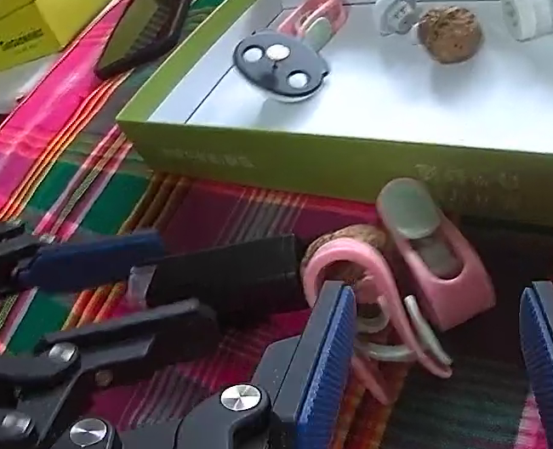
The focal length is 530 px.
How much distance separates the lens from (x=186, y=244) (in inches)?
8.95

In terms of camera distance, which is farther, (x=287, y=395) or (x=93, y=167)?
(x=93, y=167)

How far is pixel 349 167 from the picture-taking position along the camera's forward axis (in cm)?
17.9

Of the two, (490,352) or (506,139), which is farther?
(506,139)

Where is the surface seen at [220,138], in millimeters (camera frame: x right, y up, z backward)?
(-23, 33, -205)

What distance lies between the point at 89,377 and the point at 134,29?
0.336 meters

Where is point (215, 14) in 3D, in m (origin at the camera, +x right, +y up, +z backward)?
(-0.040, 0.117, -0.282)

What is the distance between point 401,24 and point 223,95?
10.4 centimetres

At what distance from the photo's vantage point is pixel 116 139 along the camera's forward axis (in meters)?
0.314

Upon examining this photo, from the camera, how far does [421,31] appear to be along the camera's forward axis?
8.66 inches

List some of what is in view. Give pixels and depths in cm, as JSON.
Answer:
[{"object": "shallow box", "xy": [352, 161], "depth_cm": 17.6}, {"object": "pink clip", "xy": [437, 255], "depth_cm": 14.7}]

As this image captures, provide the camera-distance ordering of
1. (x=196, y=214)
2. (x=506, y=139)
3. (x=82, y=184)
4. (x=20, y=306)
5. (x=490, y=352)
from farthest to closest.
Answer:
(x=82, y=184), (x=20, y=306), (x=196, y=214), (x=506, y=139), (x=490, y=352)

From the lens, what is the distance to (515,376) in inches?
5.27

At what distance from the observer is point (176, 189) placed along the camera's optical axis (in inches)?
9.98

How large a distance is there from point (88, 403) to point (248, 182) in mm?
119

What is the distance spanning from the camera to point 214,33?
28.4cm

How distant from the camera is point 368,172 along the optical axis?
0.576 feet

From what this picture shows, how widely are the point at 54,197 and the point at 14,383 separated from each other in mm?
206
